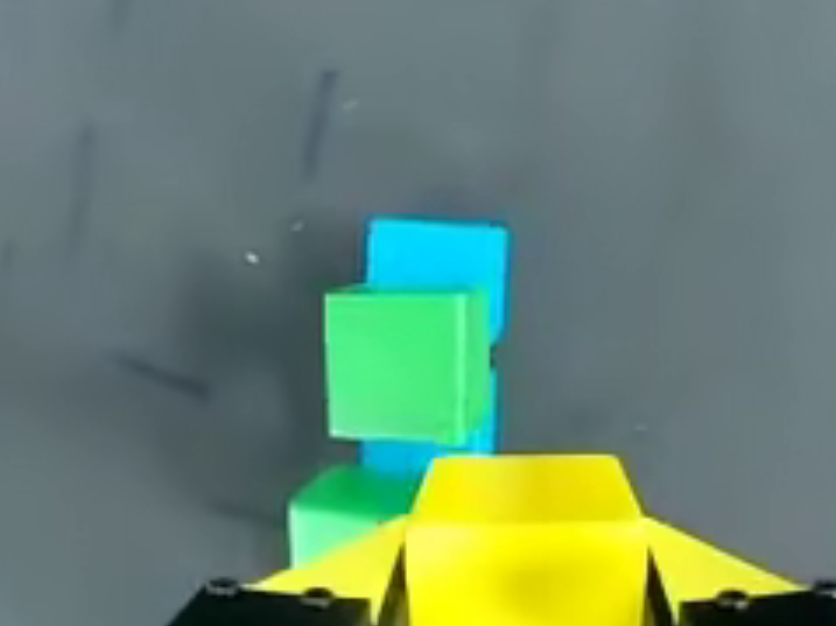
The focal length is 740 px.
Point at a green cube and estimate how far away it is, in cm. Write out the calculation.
Location: (407, 354)
Endpoints: (407, 292), (407, 438)
Apparent size = 438 − 292 = 146 px
Real size ≈ 3.0 cm
Depth = focal length × real size ÷ apparent size = 740 × 3.0 ÷ 146 = 15.2 cm
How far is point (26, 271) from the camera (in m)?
0.22
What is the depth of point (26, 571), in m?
0.22
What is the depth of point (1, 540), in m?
0.22
